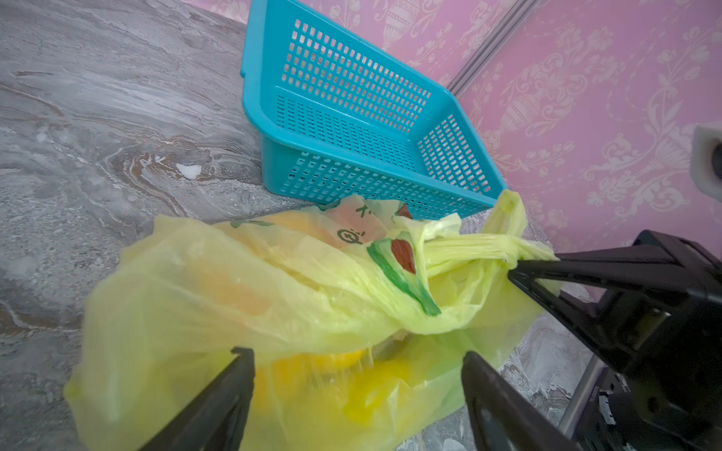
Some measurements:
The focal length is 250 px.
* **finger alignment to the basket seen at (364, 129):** right 1.8 cm / up 2.2 cm
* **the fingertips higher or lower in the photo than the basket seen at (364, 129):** lower
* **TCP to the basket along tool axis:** 41.6 cm
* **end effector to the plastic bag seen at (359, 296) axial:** 4.4 cm
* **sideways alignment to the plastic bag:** right 0.2 cm
